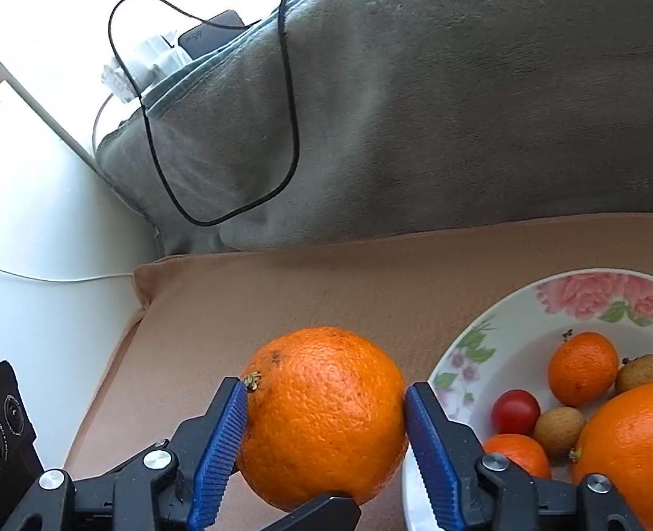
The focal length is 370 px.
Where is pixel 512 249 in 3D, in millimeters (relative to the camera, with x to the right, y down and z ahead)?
(120, -12, 218)

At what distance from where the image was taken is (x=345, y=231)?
0.285m

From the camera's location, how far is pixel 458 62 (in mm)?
149

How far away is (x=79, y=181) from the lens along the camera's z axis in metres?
0.401

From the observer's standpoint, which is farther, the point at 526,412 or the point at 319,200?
the point at 319,200

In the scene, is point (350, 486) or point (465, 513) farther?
point (350, 486)

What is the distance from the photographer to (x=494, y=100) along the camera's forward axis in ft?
0.514

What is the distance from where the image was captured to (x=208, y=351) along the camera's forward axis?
0.339 meters

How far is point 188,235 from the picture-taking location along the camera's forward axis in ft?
1.452

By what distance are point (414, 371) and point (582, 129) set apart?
169 millimetres

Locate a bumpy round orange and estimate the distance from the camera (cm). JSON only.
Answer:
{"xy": [326, 415], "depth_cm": 10.3}

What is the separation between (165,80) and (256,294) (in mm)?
211

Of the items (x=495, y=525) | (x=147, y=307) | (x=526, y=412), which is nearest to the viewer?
(x=495, y=525)

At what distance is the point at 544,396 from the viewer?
0.513 feet

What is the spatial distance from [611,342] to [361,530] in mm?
167

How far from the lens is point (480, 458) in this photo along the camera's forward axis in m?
0.070

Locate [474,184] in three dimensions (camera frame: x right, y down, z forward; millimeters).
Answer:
(87, -49, 204)

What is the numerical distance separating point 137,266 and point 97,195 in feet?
0.378
